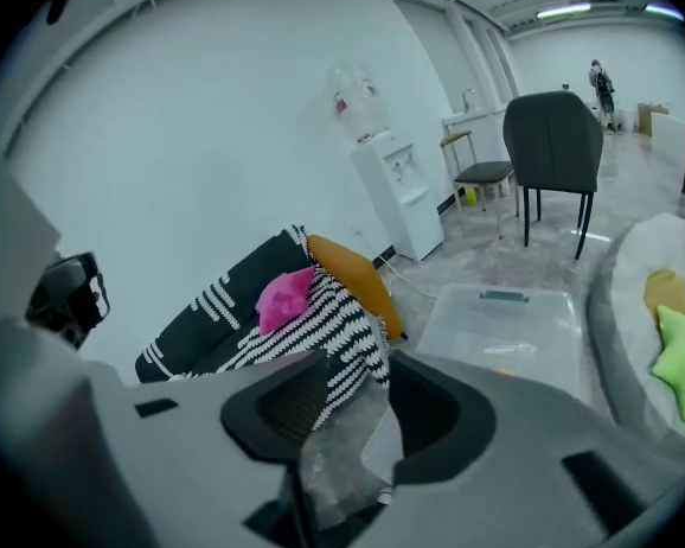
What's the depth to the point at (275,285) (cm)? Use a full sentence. The camera is separated from the point at (275,285) by 75 cm.
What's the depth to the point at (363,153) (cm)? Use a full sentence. The camera is separated from the point at (363,153) by 89 cm.
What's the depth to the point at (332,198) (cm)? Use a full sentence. The camera is separated from the point at (332,198) by 107 cm.
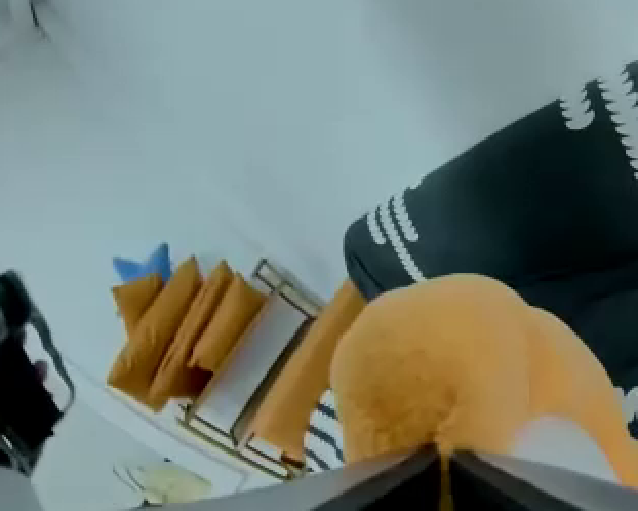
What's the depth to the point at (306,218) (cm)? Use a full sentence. The camera is separated from the point at (306,218) by 117 cm.
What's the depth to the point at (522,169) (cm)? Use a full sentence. The camera is separated from the point at (522,169) by 44 cm.
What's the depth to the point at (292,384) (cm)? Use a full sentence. The camera is separated from the point at (292,384) by 87 cm.
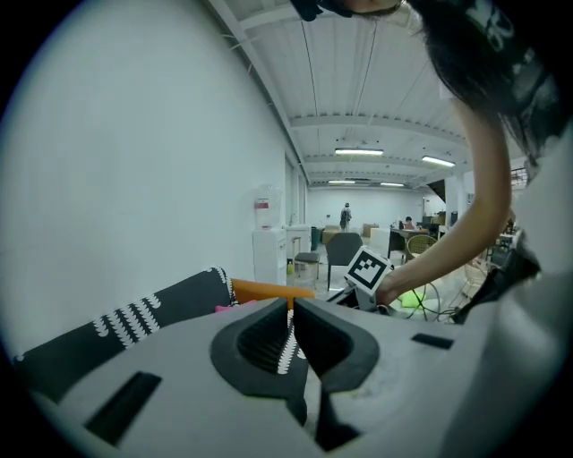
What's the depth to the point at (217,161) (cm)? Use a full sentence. The camera is separated from the point at (217,161) by 86 cm.
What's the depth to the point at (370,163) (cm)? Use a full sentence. The camera is separated from the point at (370,163) by 350 cm.
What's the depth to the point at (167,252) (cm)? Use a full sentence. The camera is separated from the point at (167,252) by 54 cm.
